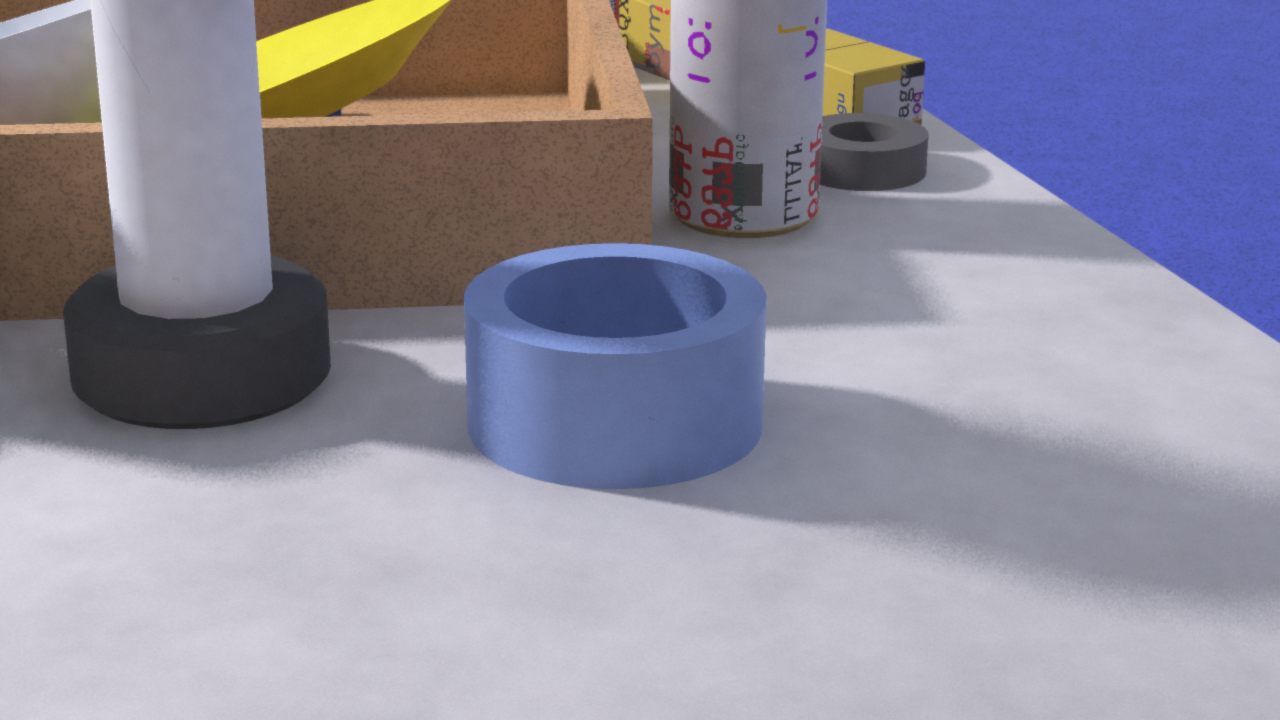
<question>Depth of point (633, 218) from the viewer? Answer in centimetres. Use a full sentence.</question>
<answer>Measured from the camera, point (633, 218) is 86.0 centimeters away.</answer>
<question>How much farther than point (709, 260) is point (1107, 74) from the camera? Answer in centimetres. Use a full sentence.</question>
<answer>How much farther point (1107, 74) is than point (709, 260) from the camera: 343.9 centimeters.</answer>
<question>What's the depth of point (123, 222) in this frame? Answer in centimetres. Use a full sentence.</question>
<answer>The depth of point (123, 222) is 75.4 centimeters.</answer>
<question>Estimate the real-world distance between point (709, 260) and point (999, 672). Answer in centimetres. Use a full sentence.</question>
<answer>As the crow flies, point (709, 260) to point (999, 672) is 21.9 centimeters.</answer>
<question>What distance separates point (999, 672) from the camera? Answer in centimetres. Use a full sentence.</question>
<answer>Point (999, 672) is at a depth of 61.3 centimeters.</answer>
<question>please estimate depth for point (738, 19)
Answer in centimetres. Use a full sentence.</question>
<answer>Point (738, 19) is at a depth of 89.9 centimeters.</answer>
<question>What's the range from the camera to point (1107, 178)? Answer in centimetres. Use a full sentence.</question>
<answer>In this image, the depth of point (1107, 178) is roughly 363.1 centimeters.</answer>
